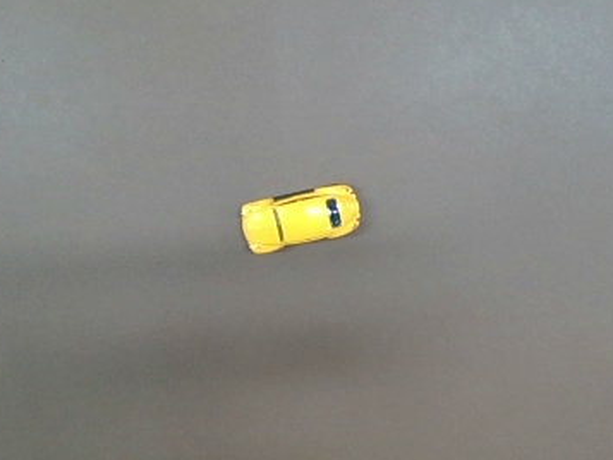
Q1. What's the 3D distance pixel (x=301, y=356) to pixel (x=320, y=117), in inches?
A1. 8.9 inches

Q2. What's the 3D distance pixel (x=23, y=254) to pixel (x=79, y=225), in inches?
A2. 2.6 inches

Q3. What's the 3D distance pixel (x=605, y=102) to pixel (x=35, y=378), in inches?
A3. 23.9 inches

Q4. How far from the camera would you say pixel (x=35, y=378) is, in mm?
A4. 694 millimeters

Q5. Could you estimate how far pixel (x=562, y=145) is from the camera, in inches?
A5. 22.3 inches

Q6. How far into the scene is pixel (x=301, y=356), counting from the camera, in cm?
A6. 64.2 centimeters

